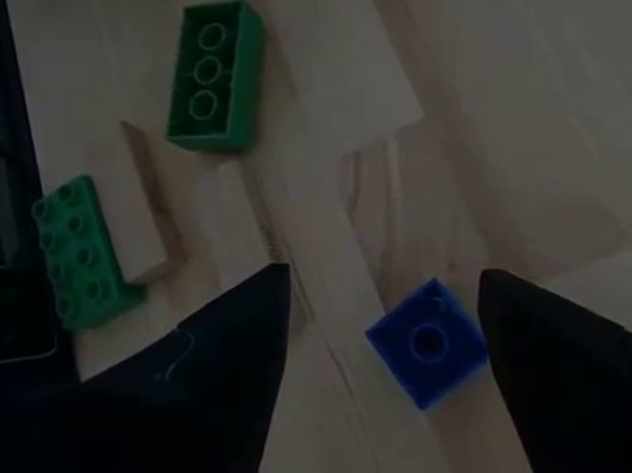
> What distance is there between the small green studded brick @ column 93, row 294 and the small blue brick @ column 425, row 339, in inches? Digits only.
5.7
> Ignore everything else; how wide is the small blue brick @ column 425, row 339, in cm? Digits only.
3.2
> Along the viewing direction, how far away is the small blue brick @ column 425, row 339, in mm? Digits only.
174
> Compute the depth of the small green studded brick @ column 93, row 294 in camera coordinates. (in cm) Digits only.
22.0
